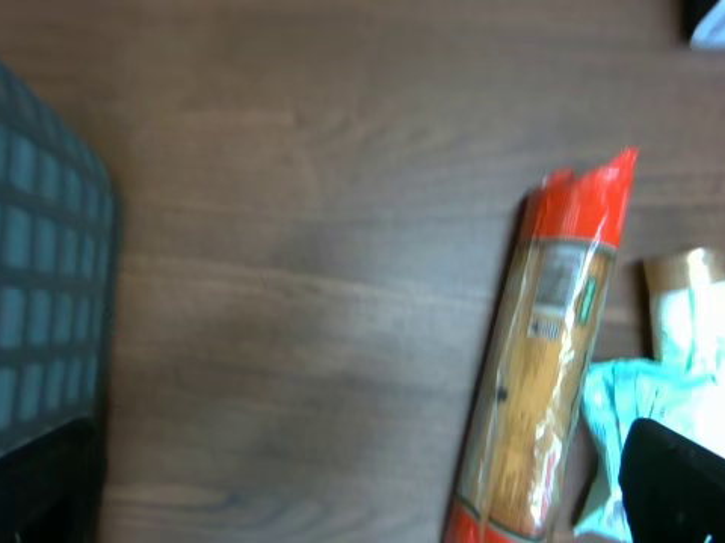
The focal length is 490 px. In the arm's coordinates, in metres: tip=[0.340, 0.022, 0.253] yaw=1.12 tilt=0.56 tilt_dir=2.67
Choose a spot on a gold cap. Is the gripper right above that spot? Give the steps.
Gold cap: at (694, 269)
Spot straight below the gripper: (349, 358)
Offset right in the picture ~ 0.229 m
Offset up in the picture ~ 0.063 m
Picture right, in the arm's axes = (cos(yaw), sin(yaw)) = (cos(1.12), sin(1.12)) = (0.436, 0.900)
Picture up, in the arm's axes = (-sin(yaw), cos(yaw)) = (-0.900, 0.436)
Move = offset right * picture right + offset up * picture up = 0.229 * (0.436, 0.900) + 0.063 * (-0.900, 0.436) = (0.043, 0.234) m
Goal = tip + move = (0.340, 0.022) + (0.043, 0.234) = (0.383, 0.256) m
Length of the move = sqrt(0.043**2 + 0.234**2) = 0.238 m
Lined up (within 0.02 m)? 0.238 >= 0.02, so no
